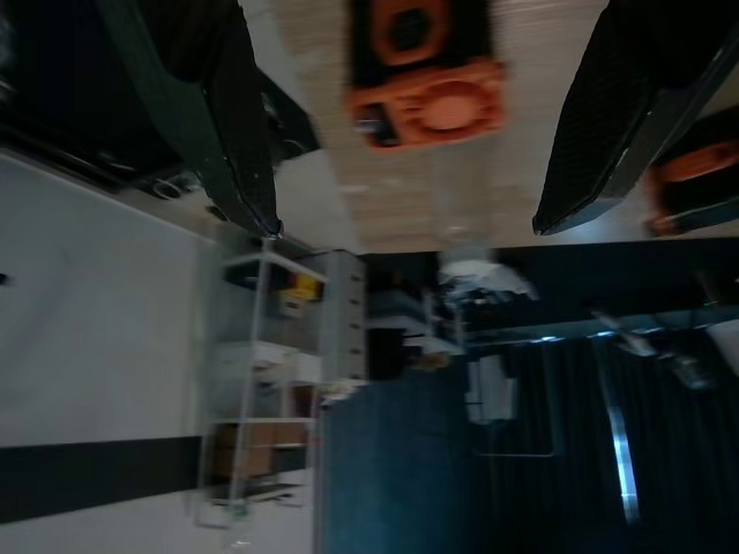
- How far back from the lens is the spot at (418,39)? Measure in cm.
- About 20.3 cm
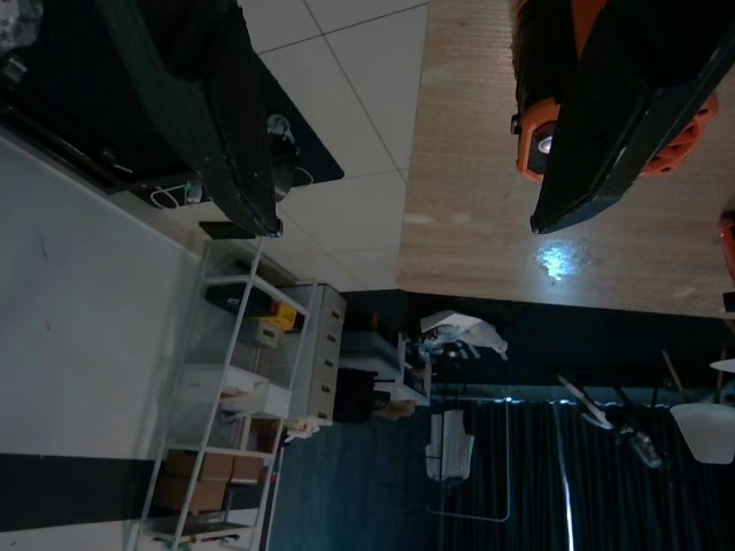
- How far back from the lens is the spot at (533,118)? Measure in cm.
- About 19.6 cm
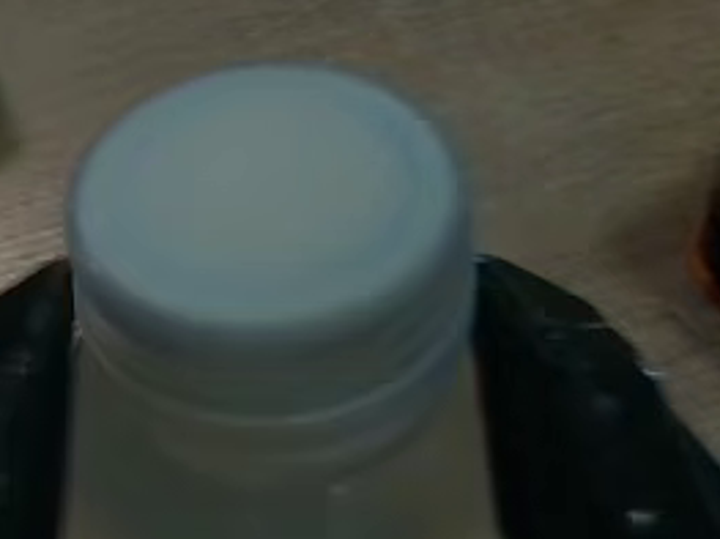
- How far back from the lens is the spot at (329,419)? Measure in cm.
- About 9.0 cm
